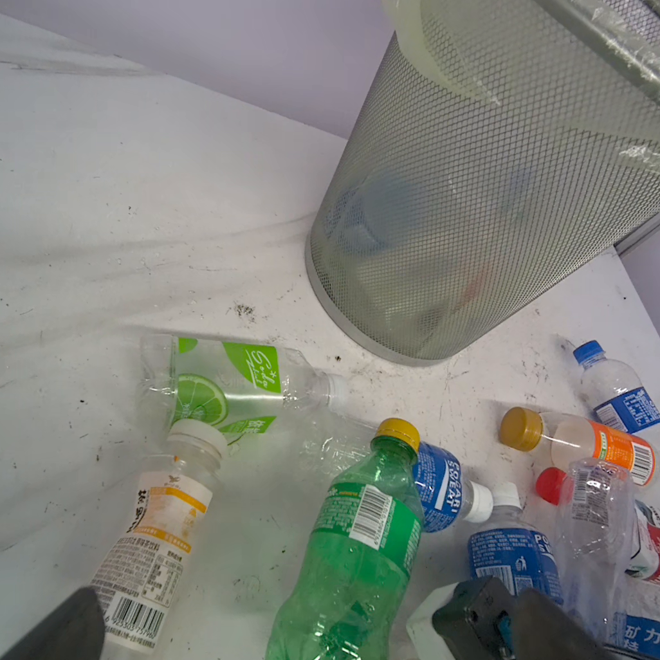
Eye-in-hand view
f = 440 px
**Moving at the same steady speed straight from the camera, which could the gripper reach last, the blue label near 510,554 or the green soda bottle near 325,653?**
The blue label.

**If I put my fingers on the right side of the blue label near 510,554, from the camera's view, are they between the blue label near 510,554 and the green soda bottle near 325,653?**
No.

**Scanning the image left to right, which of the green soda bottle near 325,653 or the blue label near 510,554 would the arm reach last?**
The blue label.

